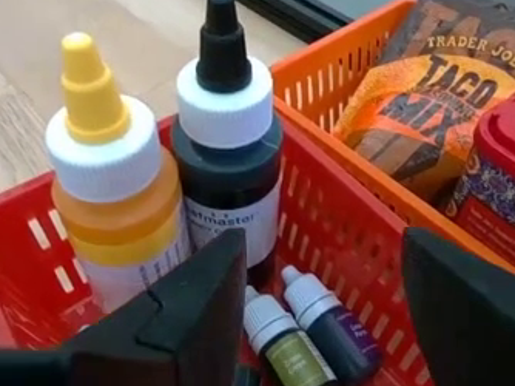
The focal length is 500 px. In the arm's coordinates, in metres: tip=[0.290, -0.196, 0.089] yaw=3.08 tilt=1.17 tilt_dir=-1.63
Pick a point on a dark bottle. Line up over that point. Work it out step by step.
Dark bottle: at (227, 159)
Going straight down, the gripper lands at: (305, 378)
Offset right in the image: about -0.024 m
Offset up in the image: about 0.037 m
Image right, in the arm's axes = (cos(yaw), sin(yaw)) = (cos(3.08), sin(3.08)) = (-0.998, 0.062)
Image up, in the arm's axes = (-sin(yaw), cos(yaw)) = (-0.062, -0.998)
Move = offset right * image right + offset up * image up = -0.024 * (-0.998, 0.062) + 0.037 * (-0.062, -0.998) = (0.022, -0.038) m
Target = tip + move = (0.290, -0.196) + (0.022, -0.038) = (0.312, -0.234) m
Distance to move = sqrt(0.022^2 + (-0.038)^2) = 0.044 m
Lined up to begin with (within 0.02 m)? 0.044 >= 0.02, so no
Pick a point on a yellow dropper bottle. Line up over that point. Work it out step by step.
Yellow dropper bottle: at (110, 196)
Going straight down, the gripper lands at: (305, 378)
Offset right in the image: about -0.051 m
Offset up in the image: about 0.017 m
Image right, in the arm's axes = (cos(yaw), sin(yaw)) = (cos(3.08), sin(3.08)) = (-0.998, 0.062)
Image up, in the arm's axes = (-sin(yaw), cos(yaw)) = (-0.062, -0.998)
Move = offset right * image right + offset up * image up = -0.051 * (-0.998, 0.062) + 0.017 * (-0.062, -0.998) = (0.050, -0.020) m
Target = tip + move = (0.290, -0.196) + (0.050, -0.020) = (0.340, -0.216) m
Distance to move = sqrt(0.050^2 + (-0.020)^2) = 0.054 m
Lined up to begin with (within 0.02 m)? 0.054 >= 0.02, so no
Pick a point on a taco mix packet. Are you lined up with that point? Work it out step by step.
Taco mix packet: at (457, 84)
Going straight down, the gripper lands at: (305, 378)
Offset right in the image: about 0.074 m
Offset up in the image: about 0.124 m
Image right, in the arm's axes = (cos(yaw), sin(yaw)) = (cos(3.08), sin(3.08)) = (-0.998, 0.062)
Image up, in the arm's axes = (-sin(yaw), cos(yaw)) = (-0.062, -0.998)
Move = offset right * image right + offset up * image up = 0.074 * (-0.998, 0.062) + 0.124 * (-0.062, -0.998) = (-0.082, -0.119) m
Target = tip + move = (0.290, -0.196) + (-0.082, -0.119) = (0.208, -0.315) m
Distance to move = sqrt((-0.082)^2 + (-0.119)^2) = 0.145 m
Lined up (within 0.02 m)? 0.145 >= 0.02, so no
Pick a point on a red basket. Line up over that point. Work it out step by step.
Red basket: at (11, 244)
Going straight down, the gripper lands at: (305, 378)
Offset right in the image: about -0.096 m
Offset up in the image: about 0.032 m
Image right, in the arm's axes = (cos(yaw), sin(yaw)) = (cos(3.08), sin(3.08)) = (-0.998, 0.062)
Image up, in the arm's axes = (-sin(yaw), cos(yaw)) = (-0.062, -0.998)
Move = offset right * image right + offset up * image up = -0.096 * (-0.998, 0.062) + 0.032 * (-0.062, -0.998) = (0.094, -0.038) m
Target = tip + move = (0.290, -0.196) + (0.094, -0.038) = (0.384, -0.234) m
Distance to move = sqrt(0.094^2 + (-0.038)^2) = 0.101 m
Lined up to begin with (within 0.02 m)? 0.101 >= 0.02, so no
